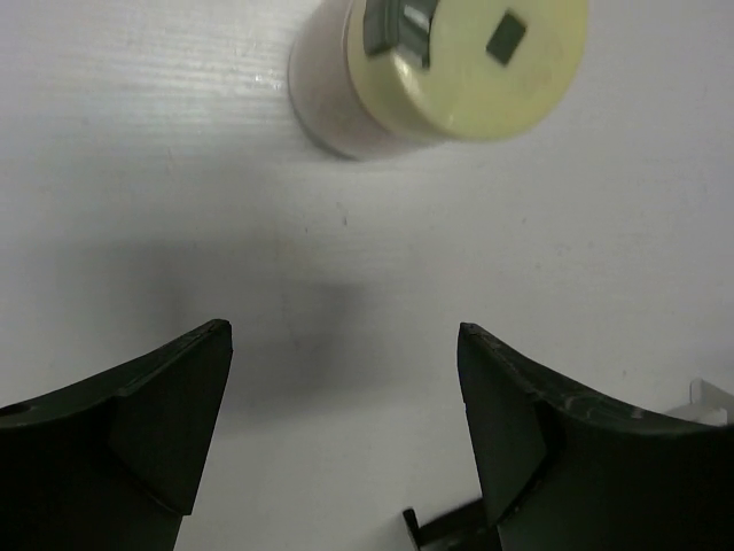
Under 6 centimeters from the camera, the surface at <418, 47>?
no

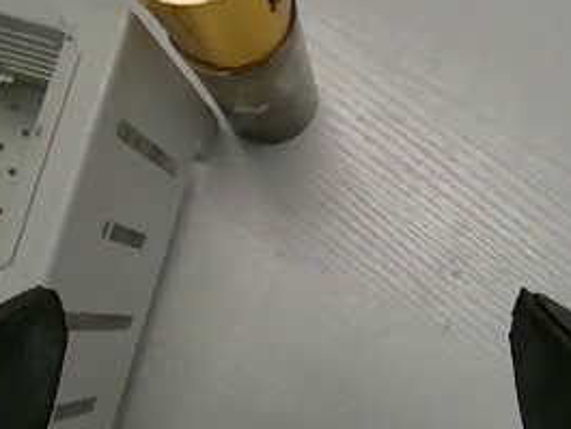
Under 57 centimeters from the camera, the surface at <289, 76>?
yes

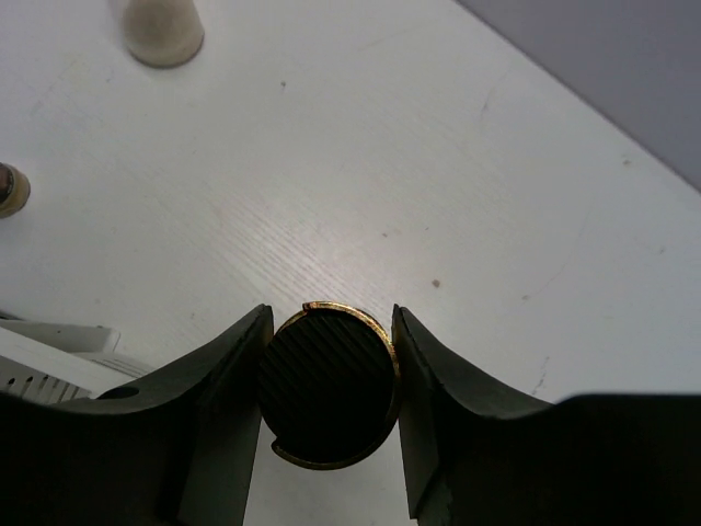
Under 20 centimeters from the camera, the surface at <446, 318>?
no

